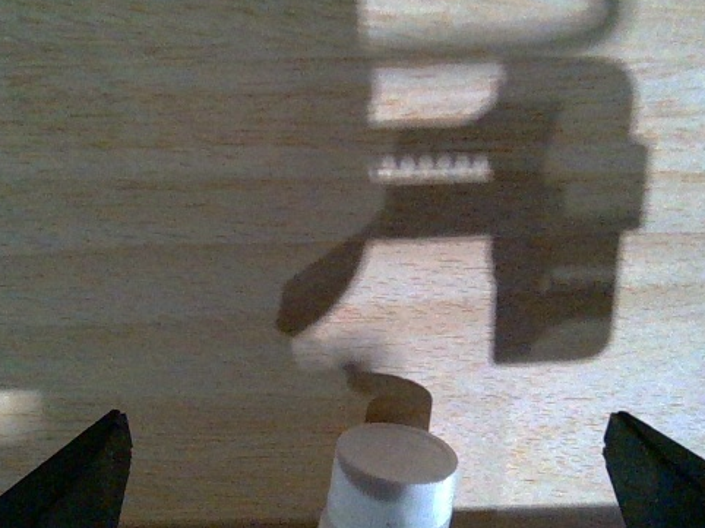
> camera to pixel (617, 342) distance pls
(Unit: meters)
0.137 m.
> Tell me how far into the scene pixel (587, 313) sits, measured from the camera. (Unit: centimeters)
It's 13.5 cm away.
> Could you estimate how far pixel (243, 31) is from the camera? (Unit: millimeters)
It's roughly 114 mm from the lens.
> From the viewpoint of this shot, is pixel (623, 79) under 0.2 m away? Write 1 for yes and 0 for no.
1
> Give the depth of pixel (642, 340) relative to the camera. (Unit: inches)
The camera is 5.4 in from pixel (642, 340).
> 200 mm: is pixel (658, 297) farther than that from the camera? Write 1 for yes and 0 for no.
0
